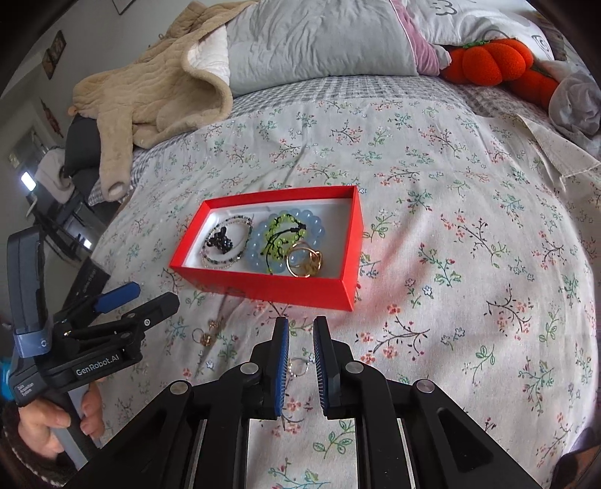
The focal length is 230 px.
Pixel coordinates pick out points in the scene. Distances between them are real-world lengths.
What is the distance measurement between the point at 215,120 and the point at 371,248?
47.2 centimetres

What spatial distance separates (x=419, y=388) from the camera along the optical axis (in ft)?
0.205

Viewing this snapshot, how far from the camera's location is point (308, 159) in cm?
33.2

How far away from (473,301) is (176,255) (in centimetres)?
28.8

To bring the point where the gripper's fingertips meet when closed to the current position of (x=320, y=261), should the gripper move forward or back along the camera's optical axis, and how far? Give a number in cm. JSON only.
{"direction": "forward", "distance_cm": 3.9}

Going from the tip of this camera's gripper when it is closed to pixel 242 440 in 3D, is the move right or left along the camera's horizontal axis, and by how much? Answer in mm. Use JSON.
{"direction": "left", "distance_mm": 17}

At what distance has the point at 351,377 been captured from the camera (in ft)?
0.238

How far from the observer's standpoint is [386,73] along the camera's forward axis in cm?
45.6

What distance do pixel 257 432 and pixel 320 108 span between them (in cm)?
48.3

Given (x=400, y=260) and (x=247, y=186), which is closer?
(x=400, y=260)

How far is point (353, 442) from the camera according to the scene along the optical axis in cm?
13.0

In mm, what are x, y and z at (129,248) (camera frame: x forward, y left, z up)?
(351, 329, 32)

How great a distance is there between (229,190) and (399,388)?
1.152 feet

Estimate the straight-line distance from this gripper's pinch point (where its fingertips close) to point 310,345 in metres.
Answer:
0.059

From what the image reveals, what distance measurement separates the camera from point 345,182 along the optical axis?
0.882 feet

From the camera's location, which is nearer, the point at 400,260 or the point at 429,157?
the point at 400,260

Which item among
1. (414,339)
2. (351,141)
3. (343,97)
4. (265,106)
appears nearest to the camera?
(414,339)

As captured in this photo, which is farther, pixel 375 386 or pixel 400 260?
pixel 400 260

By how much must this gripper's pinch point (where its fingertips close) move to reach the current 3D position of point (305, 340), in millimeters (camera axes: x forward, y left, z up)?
(53, -2, -25)

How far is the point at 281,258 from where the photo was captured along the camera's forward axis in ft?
0.613

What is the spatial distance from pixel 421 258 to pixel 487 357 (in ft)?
0.357

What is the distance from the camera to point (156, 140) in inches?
24.62

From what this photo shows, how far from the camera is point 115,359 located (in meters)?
0.096

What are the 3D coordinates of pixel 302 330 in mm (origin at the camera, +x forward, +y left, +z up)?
(186, -1, -54)

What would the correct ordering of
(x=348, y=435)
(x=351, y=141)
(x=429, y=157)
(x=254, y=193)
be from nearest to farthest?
1. (x=348, y=435)
2. (x=254, y=193)
3. (x=429, y=157)
4. (x=351, y=141)

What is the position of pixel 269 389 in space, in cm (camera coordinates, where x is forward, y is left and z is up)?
(7.0, 1.1, -4.2)

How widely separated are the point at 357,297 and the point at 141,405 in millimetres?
270
